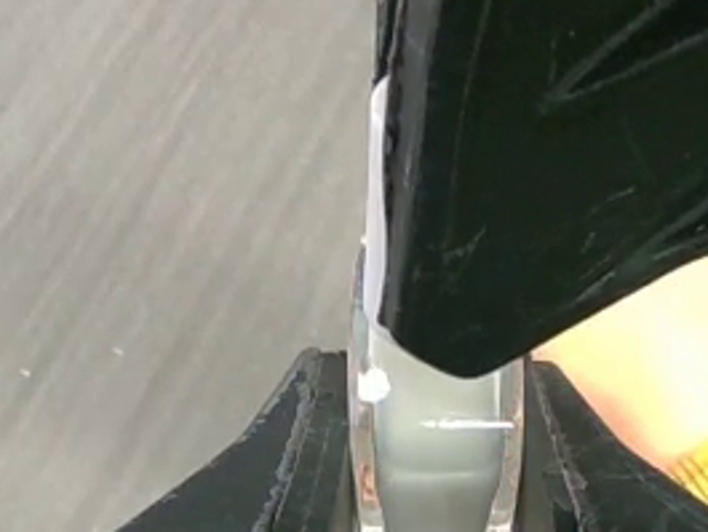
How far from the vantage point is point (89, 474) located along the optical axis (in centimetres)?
35.6

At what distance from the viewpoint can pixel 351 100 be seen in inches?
16.10

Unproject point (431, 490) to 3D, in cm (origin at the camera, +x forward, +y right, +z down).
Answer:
(12.1, 0.9, 2.6)

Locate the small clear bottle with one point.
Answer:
[439,471]

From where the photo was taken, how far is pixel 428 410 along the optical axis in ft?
0.384

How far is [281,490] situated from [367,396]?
0.080 feet

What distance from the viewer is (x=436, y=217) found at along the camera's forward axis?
0.091m

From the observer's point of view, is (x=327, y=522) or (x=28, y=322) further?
(x=28, y=322)

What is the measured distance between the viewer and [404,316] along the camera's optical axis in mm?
104

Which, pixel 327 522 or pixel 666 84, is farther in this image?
pixel 327 522

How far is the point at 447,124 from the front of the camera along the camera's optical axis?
0.082 meters

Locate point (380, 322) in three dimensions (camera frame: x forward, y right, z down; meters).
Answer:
(0.113, 0.003, 0.006)

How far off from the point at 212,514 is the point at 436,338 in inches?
1.12

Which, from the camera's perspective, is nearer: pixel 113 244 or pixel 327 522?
pixel 327 522

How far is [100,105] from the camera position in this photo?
16.22 inches

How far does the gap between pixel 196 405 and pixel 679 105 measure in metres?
0.299

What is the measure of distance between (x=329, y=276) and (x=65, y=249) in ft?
0.314

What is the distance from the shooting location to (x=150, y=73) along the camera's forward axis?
0.417m
